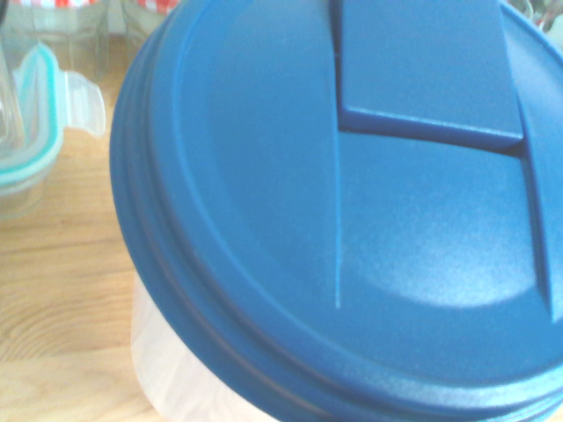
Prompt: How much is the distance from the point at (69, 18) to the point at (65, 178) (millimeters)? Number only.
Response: 111

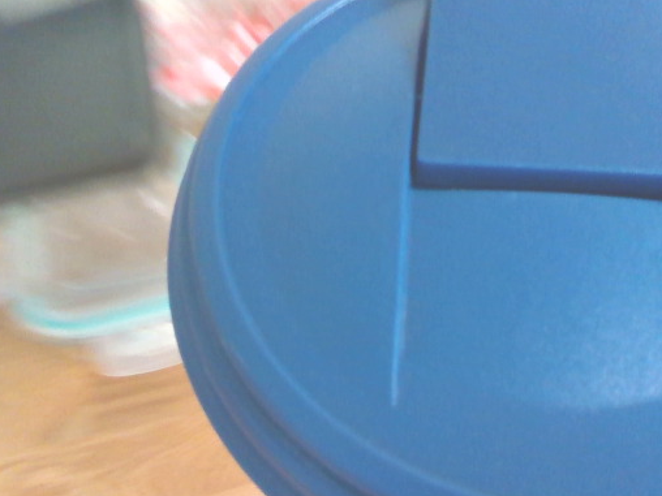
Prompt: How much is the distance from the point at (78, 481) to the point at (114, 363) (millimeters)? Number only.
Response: 64

